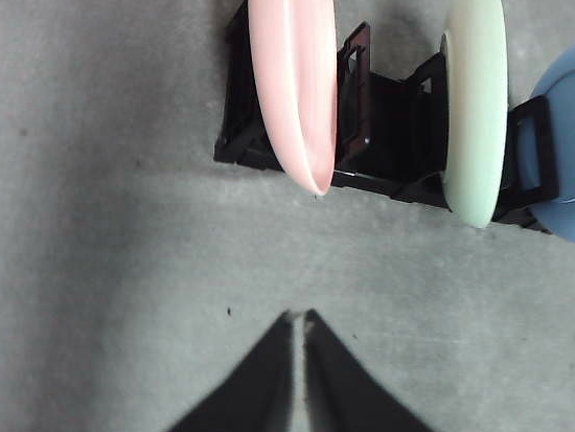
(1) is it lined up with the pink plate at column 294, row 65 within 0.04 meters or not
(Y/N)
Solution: N
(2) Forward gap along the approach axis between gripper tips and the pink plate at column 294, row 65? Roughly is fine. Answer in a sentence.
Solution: Looking down the gripper's axis, the fingertips are behind the pink plate at column 294, row 65 by 0.16 meters.
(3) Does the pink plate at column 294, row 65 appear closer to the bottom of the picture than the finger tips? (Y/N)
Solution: N.
